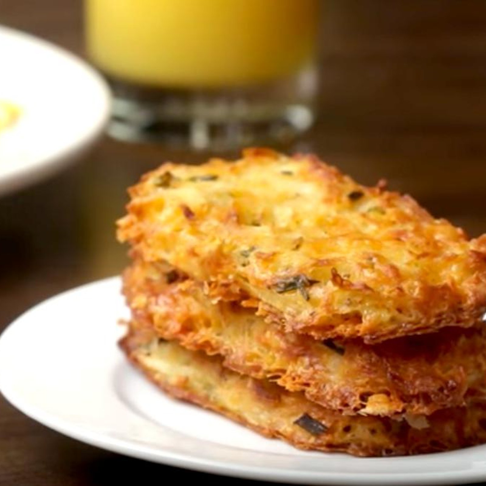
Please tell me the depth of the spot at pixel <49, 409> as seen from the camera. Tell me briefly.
About 55.9 centimeters from the camera.
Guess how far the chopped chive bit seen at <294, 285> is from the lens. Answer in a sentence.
That's 55.0 centimeters.
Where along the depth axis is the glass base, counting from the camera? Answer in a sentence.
It's about 82.9 centimeters away.
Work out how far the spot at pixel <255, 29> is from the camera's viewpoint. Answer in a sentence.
It's about 82.8 centimeters away.
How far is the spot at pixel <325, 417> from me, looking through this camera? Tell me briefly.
Roughly 55.3 centimeters.
